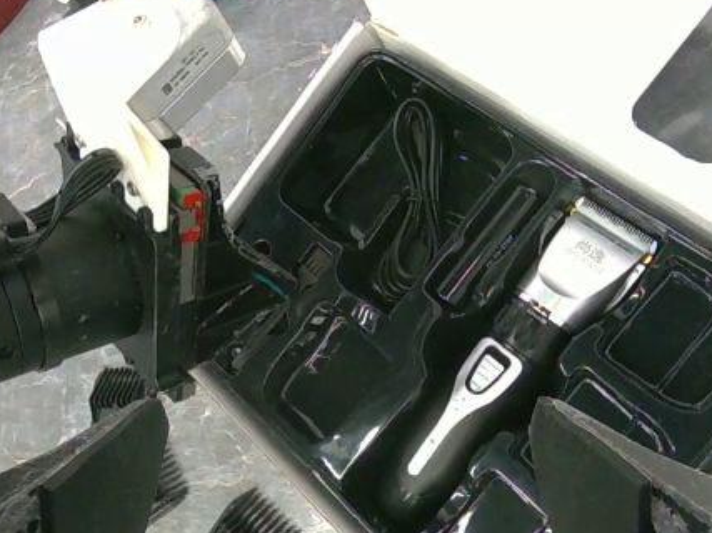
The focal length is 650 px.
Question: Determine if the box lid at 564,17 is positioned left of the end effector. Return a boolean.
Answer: false

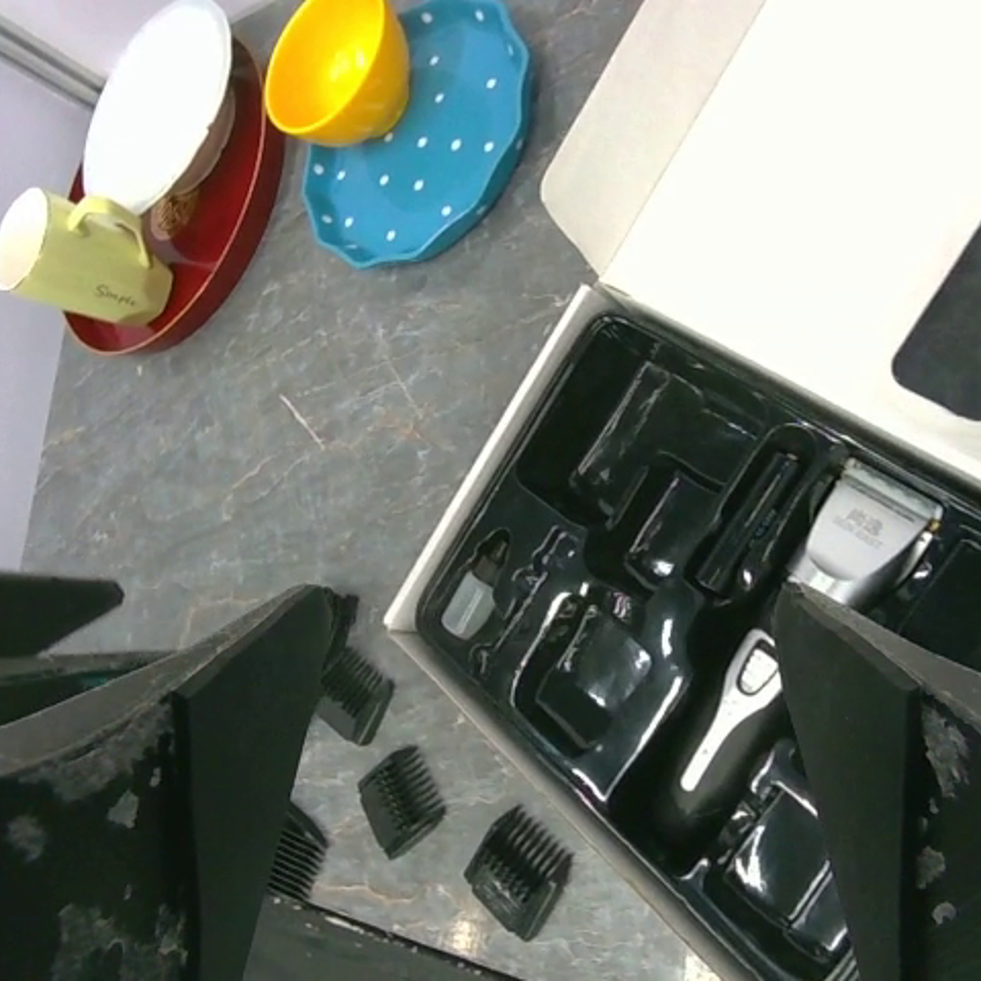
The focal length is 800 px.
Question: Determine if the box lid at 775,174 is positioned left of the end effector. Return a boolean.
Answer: false

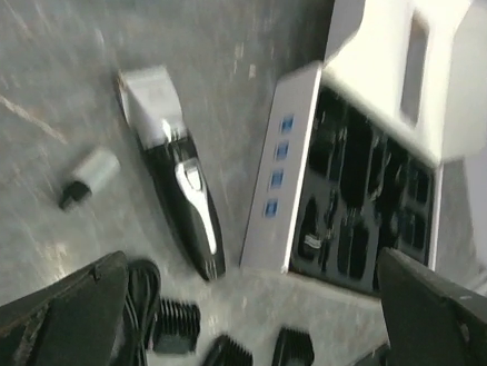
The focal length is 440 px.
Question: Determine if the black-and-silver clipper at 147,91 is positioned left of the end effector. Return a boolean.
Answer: true

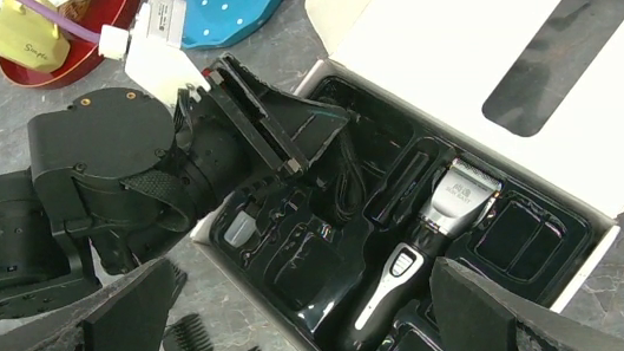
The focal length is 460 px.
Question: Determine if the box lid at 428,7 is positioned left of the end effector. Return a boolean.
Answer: false

